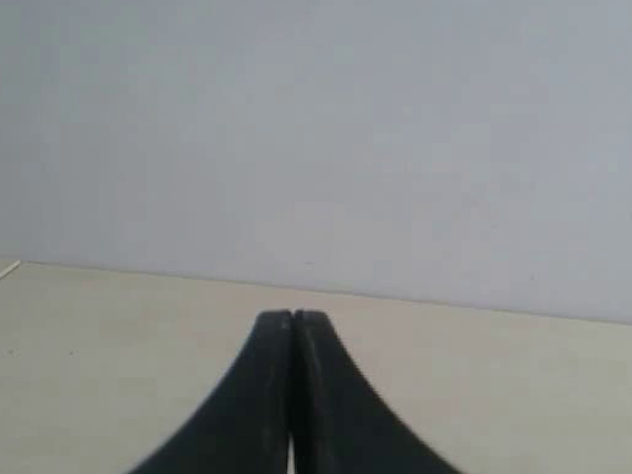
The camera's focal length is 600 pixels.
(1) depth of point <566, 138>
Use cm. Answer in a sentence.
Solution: Judging by eye, point <566, 138> is 61.0 centimetres from the camera.
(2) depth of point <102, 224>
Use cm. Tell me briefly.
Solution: Point <102, 224> lies at roughly 68.9 centimetres from the camera.
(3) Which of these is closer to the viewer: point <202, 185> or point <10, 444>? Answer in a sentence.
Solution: When point <202, 185> and point <10, 444> are compared by distance to the camera, the closer is point <10, 444>.
